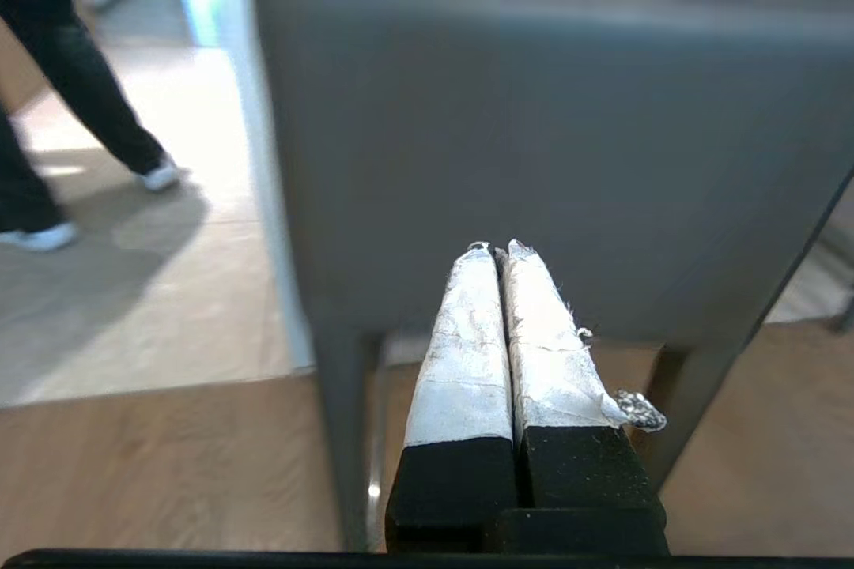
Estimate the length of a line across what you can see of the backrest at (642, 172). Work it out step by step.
Physical size ≈ 36.3 cm
Edge pixels: (281, 172), (851, 172)
Size in the image = 851 - 281 = 570 px
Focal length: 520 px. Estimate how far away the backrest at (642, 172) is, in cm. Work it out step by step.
Distance from the camera = focal length · physical size / size in the image = 520 · 36.3 / 570 = 33.1 cm
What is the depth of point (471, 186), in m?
0.331
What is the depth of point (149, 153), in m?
1.524
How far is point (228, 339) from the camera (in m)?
1.133
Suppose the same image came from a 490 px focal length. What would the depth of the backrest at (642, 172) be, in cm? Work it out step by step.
Distance from the camera = focal length · physical size / size in the image = 490 · 36.3 / 570 = 31.2 cm
